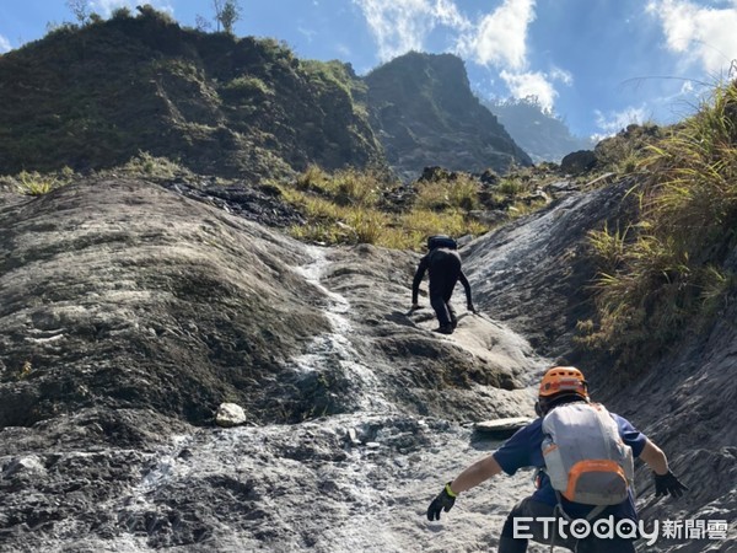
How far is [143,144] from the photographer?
26.1 metres

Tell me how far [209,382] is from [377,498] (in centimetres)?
182

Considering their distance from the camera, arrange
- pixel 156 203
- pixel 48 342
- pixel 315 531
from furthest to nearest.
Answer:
pixel 156 203 > pixel 48 342 > pixel 315 531

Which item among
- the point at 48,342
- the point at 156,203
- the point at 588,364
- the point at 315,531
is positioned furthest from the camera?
the point at 156,203

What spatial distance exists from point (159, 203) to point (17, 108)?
21.8m

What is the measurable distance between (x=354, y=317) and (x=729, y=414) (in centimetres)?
438

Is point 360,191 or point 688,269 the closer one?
point 688,269

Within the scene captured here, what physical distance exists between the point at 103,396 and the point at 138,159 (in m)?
20.6

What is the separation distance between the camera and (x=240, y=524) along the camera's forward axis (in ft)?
13.0

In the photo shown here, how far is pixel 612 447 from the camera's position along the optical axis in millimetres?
2816

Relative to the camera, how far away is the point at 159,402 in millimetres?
4941

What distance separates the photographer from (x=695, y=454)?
3744 mm

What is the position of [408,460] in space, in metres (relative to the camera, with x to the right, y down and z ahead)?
(0.31, 1.43, 4.96)

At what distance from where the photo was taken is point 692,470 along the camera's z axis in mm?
3658

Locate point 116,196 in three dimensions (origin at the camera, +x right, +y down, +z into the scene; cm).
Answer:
(-348, -111, 877)

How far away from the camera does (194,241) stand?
7727 mm

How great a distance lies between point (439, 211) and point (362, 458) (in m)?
12.4

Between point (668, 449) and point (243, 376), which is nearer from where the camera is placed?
point (668, 449)

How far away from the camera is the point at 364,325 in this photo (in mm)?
7336

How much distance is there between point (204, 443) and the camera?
186 inches

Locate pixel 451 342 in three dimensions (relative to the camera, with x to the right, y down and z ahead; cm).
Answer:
(93, 73, 711)

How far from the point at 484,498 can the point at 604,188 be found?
712 cm

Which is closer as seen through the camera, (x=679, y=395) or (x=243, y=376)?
(x=679, y=395)
